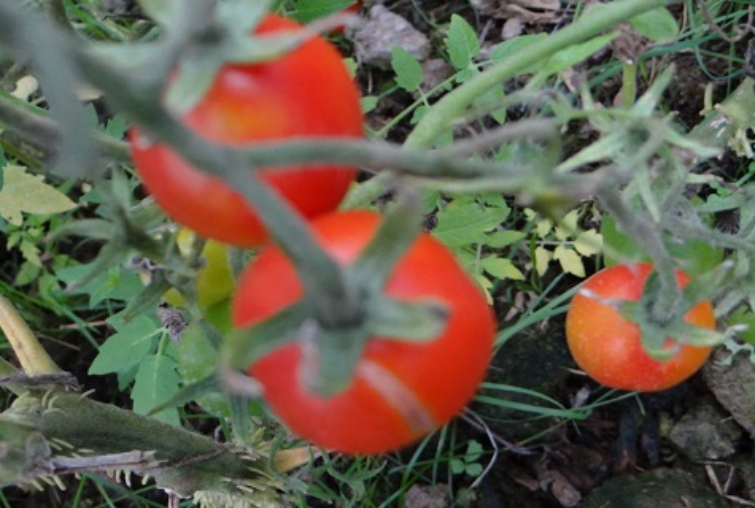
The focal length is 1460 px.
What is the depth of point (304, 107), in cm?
24.0
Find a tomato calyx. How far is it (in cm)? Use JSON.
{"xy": [350, 321], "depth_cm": 22.8}
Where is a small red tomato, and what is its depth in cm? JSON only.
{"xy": [385, 364], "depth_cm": 23.3}
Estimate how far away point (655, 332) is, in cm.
31.1
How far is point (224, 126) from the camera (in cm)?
23.7
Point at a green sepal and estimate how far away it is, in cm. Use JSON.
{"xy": [407, 319], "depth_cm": 22.4}
